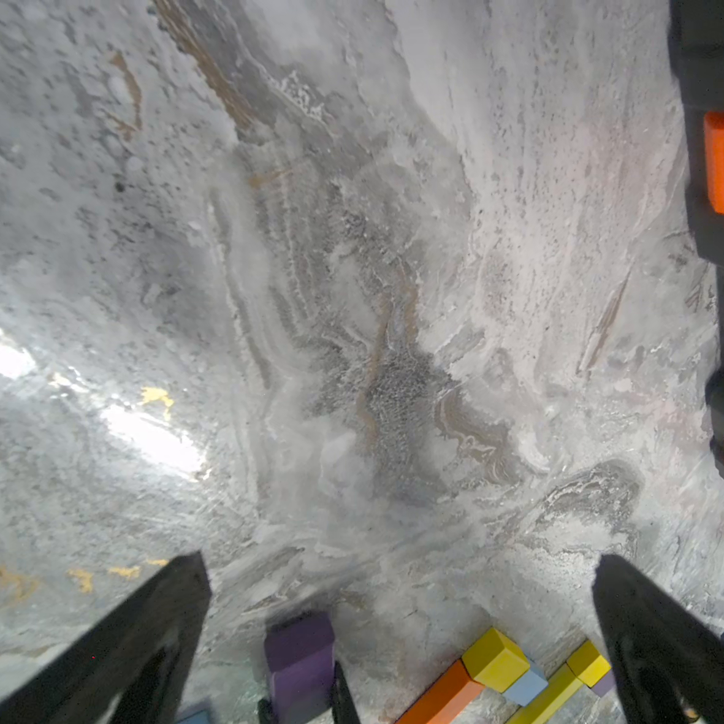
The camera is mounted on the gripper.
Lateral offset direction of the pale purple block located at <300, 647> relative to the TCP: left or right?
left
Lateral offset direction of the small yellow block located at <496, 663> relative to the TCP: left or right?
right
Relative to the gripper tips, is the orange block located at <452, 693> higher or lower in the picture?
lower
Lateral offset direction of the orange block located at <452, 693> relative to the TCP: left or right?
right
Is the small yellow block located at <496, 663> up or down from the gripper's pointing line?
down
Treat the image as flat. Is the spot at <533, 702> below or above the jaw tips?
below
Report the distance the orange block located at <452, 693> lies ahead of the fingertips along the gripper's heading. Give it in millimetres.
approximately 88 millimetres
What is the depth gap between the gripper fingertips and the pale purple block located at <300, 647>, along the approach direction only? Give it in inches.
approximately 1.9 inches
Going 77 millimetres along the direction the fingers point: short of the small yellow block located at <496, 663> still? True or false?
true
